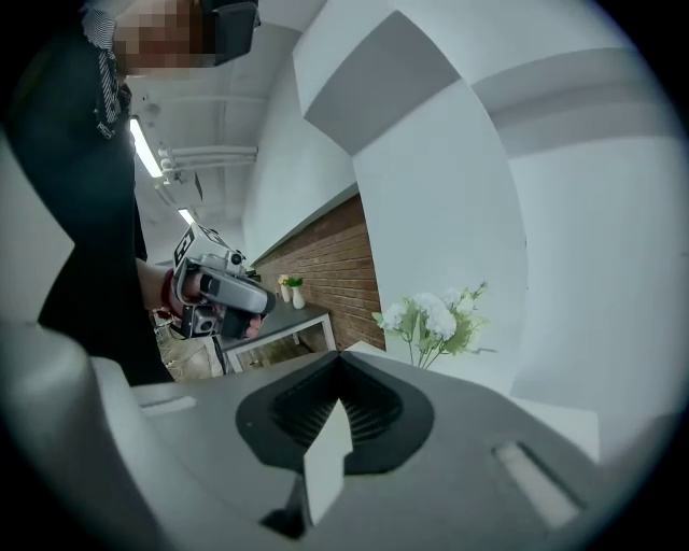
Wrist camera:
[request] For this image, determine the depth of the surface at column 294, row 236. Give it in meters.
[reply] roughly 1.554 m
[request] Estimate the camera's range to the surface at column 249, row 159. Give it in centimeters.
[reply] roughly 182.8 cm
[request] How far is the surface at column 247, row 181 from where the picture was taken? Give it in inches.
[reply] roughly 101.9 in
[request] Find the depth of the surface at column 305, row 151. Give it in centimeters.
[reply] roughly 82.2 cm
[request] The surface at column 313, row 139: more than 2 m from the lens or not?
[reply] no
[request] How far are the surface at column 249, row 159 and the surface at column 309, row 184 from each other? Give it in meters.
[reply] roughly 1.837 m
